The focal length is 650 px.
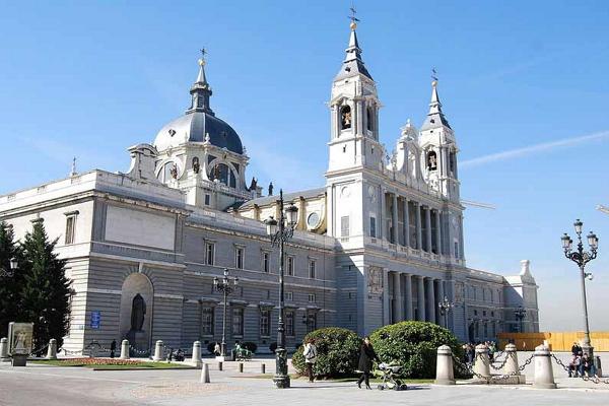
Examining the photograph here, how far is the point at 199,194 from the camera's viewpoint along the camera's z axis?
7881 centimetres

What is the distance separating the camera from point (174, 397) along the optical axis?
19.0 m

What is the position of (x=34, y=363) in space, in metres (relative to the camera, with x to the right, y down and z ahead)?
(-13.61, 8.09, 32.66)

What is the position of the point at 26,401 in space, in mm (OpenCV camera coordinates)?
(-7144, 5106, 16703)

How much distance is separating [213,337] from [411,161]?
3692 cm

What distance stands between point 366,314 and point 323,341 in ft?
122

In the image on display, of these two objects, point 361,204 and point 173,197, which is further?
point 361,204

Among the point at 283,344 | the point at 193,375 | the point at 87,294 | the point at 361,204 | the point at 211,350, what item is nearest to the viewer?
the point at 283,344

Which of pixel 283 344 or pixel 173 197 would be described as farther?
pixel 173 197

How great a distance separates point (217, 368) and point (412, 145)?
4930 centimetres

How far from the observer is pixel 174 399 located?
18.4m

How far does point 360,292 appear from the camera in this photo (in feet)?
209

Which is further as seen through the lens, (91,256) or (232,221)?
(232,221)

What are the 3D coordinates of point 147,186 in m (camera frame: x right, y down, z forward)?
(-10.74, -1.15, 44.44)

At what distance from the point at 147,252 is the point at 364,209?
27133mm

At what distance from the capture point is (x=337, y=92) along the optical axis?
69875 mm

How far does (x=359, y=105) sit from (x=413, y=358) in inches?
1769

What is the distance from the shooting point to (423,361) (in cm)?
2602

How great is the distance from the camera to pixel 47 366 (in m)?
30.9

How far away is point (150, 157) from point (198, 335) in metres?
13.9

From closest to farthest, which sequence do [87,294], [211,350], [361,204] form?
[87,294] → [211,350] → [361,204]

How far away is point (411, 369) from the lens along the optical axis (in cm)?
2595

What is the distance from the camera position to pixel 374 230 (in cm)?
6619
